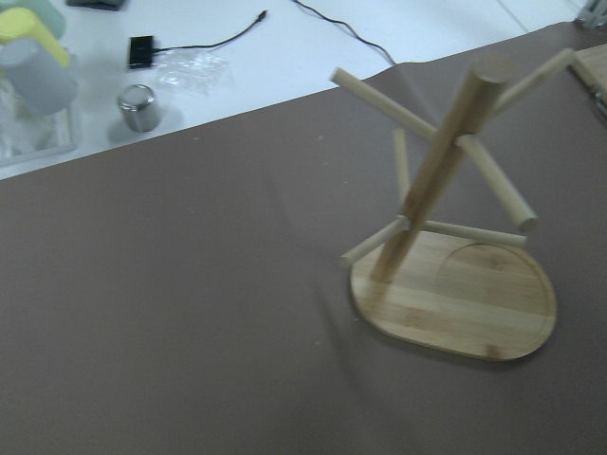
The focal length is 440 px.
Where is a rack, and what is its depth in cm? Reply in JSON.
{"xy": [432, 180], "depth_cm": 31.6}
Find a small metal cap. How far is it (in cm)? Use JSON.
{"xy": [138, 105], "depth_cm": 67.3}
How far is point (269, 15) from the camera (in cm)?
84.8
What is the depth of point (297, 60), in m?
0.791
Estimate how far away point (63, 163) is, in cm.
55.5
